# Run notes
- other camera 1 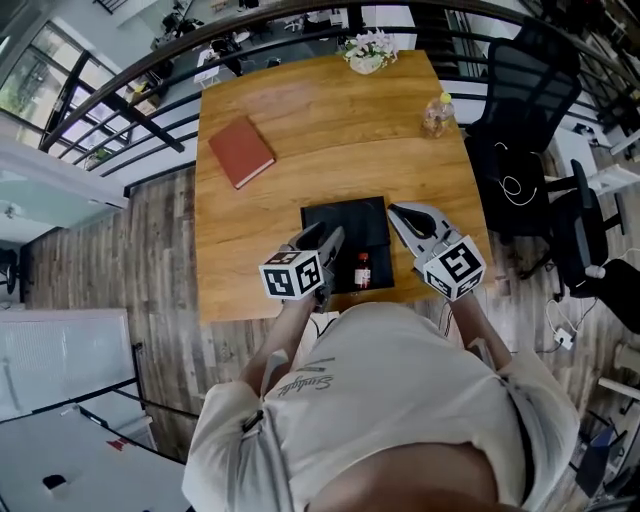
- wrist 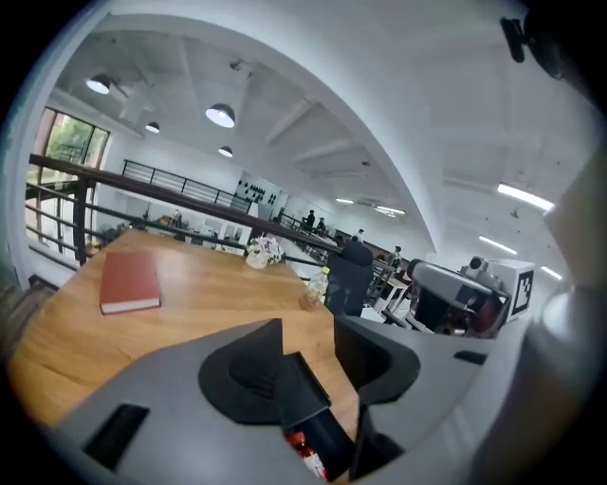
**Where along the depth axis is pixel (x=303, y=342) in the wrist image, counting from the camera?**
42 cm

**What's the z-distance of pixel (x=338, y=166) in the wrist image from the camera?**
463 cm

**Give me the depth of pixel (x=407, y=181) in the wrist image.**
166 cm

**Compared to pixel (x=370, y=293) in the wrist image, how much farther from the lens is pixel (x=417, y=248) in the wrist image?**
171 cm

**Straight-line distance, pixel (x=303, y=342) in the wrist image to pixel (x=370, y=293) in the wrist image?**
289 cm

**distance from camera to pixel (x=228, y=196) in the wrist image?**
564 cm

